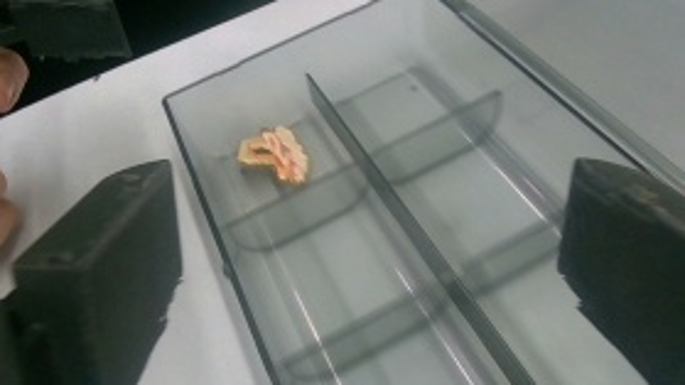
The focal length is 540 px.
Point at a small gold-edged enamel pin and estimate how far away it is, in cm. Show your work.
Pixel: (271, 150)
Opposite edges: (248, 140), (307, 164)
Apparent span = √((307 − 248)² + (164 − 140)²) = 64 px
Actual span ≈ 2.9 cm
Distance = focal length × actual span ÷ apparent span = 540 × 2.9 ÷ 64 = 24.5 cm
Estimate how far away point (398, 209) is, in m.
0.209
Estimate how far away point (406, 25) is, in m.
0.246
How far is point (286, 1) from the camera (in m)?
0.330
